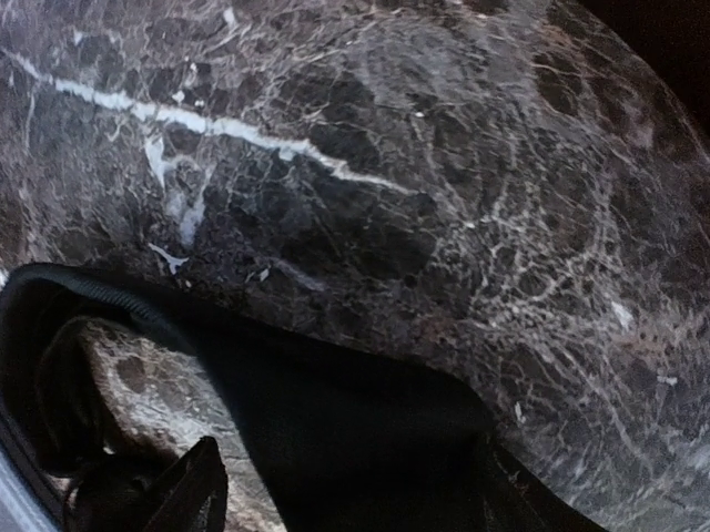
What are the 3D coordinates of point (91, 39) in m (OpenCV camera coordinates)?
(-0.117, -0.105, 0.126)

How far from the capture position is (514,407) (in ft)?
0.313

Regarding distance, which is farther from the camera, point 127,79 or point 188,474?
point 127,79

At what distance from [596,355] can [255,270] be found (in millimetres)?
103

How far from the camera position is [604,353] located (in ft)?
0.289

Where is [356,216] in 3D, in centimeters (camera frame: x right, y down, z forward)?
(0.3, -1.4, 10.3)

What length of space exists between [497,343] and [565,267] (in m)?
0.028

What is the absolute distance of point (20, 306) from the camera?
96 mm

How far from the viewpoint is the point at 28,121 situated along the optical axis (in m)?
0.140

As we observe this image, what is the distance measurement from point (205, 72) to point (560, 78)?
0.112 metres

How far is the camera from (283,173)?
107 mm

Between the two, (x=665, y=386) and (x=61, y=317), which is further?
(x=61, y=317)

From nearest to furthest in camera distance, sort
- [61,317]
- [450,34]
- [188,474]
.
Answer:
1. [188,474]
2. [450,34]
3. [61,317]

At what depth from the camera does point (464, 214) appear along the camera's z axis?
0.096 meters

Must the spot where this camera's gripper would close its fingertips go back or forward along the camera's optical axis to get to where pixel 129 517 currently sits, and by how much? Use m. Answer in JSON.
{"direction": "back", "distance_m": 0.040}

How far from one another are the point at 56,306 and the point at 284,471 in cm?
9.9

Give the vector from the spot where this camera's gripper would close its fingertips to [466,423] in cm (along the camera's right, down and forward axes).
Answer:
(3.4, -0.8, 0.3)

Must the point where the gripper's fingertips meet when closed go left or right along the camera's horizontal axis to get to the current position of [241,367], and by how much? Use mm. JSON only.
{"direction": "left", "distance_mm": 31}

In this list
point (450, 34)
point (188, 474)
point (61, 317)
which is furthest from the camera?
point (61, 317)

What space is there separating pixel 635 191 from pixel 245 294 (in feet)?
0.389

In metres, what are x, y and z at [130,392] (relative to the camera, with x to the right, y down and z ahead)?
(-0.085, 0.050, 0.129)

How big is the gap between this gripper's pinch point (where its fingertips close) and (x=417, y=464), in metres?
0.023

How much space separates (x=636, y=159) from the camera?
0.082 meters

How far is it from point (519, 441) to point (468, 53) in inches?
4.44

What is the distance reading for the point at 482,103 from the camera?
0.303ft

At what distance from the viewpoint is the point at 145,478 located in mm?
114

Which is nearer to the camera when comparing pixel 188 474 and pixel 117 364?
pixel 188 474
